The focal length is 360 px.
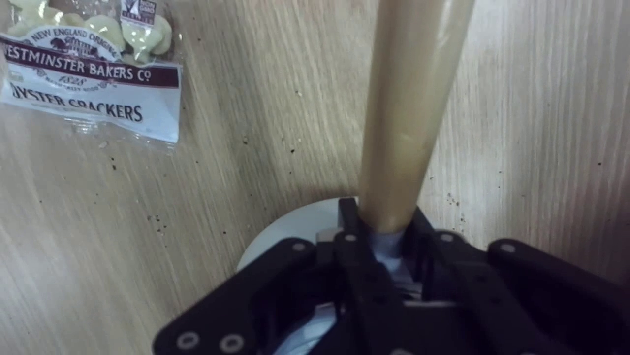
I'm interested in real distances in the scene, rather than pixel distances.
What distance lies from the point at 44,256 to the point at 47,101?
111 mm

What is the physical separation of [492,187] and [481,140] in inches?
1.49

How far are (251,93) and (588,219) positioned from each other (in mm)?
269

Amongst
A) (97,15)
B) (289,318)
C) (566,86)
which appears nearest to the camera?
(289,318)

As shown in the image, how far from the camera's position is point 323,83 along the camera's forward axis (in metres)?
0.230

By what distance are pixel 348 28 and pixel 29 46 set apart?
178mm

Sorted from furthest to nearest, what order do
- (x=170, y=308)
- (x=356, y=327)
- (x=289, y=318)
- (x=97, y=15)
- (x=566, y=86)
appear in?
(x=170, y=308), (x=566, y=86), (x=97, y=15), (x=289, y=318), (x=356, y=327)

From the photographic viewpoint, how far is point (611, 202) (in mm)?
275

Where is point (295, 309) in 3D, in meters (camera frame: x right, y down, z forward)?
(-0.006, 0.043, 0.120)

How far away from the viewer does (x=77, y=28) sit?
19.9 cm

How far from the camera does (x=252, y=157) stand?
0.241 metres

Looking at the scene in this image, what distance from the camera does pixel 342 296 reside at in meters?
0.108

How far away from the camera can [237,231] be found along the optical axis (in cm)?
25.7

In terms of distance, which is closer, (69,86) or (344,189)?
(69,86)

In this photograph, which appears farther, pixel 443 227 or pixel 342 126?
pixel 443 227

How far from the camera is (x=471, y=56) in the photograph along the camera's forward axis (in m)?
0.232

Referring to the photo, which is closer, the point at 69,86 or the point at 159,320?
the point at 69,86

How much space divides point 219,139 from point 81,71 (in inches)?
3.27

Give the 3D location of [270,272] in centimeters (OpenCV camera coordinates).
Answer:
(-1.3, 2.7, 10.5)

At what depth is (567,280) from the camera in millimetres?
103

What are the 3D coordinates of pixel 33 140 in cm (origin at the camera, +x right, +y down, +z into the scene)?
(-17.4, -2.4, 22.4)

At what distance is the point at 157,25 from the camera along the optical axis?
201 millimetres

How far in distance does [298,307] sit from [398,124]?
0.068 m
